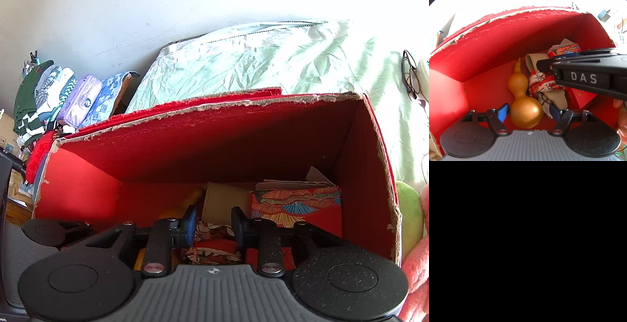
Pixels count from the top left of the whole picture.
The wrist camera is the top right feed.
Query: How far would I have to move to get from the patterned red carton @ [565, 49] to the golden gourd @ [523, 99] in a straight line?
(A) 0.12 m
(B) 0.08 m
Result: (A)
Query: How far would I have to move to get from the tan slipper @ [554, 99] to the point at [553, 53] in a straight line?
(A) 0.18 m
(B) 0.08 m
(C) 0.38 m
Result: (B)
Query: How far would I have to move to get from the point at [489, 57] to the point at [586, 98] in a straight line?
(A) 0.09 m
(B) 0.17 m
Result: (B)
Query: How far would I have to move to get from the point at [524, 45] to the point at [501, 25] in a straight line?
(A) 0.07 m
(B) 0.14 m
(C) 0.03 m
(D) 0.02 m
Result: (A)
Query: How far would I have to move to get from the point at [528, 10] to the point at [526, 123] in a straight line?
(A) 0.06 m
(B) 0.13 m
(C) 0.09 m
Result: (B)
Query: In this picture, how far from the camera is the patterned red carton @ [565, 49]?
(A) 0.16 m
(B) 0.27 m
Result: (A)
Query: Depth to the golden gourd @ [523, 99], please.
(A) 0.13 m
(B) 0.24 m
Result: (A)
